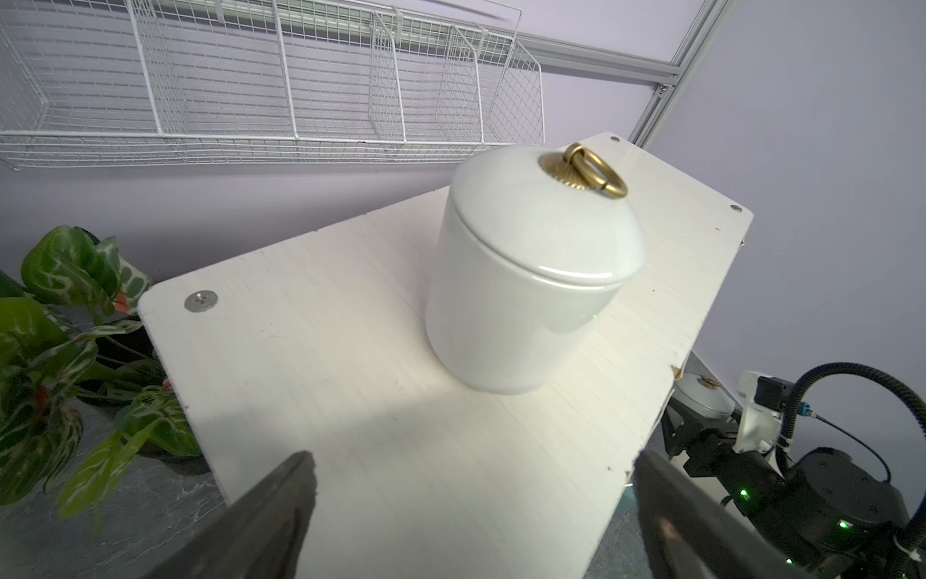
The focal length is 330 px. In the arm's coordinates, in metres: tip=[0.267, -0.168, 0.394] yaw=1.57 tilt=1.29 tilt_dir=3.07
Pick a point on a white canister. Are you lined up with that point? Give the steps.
White canister: at (541, 238)
Spot straight below the gripper: (445, 504)
Error right in the picture: about 0.012 m
Error up in the picture: about 0.046 m
Picture right, in the arm's axes = (cos(yaw), sin(yaw)) = (cos(1.57), sin(1.57)) = (0.001, 1.000)
Picture up, in the arm's axes = (-sin(yaw), cos(yaw)) = (-1.000, 0.001)
Move = error right * picture right + error up * picture up = 0.012 * (0.001, 1.000) + 0.046 * (-1.000, 0.001) = (-0.046, 0.012) m
Goal = tip + move = (0.267, -0.168) + (-0.046, 0.012) = (0.221, -0.156) m
Distance to move = sqrt((-0.046)^2 + 0.012^2) = 0.048 m
Lined up (within 0.02 m)? 0.048 >= 0.02, so no
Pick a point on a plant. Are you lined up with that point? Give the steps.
Plant: at (107, 280)
Spot straight below the gripper: (445, 504)
Error right in the picture: about -0.245 m
Error up in the picture: about 0.143 m
Picture right, in the arm's axes = (cos(yaw), sin(yaw)) = (cos(1.57), sin(1.57)) = (0.001, 1.000)
Picture up, in the arm's axes = (-sin(yaw), cos(yaw)) = (-1.000, 0.001)
Move = error right * picture right + error up * picture up = -0.245 * (0.001, 1.000) + 0.143 * (-1.000, 0.001) = (-0.143, -0.245) m
Goal = tip + move = (0.267, -0.168) + (-0.143, -0.245) = (0.124, -0.413) m
Distance to move = sqrt((-0.143)^2 + (-0.245)^2) = 0.284 m
Lined up (within 0.02 m)? 0.284 >= 0.02, so no
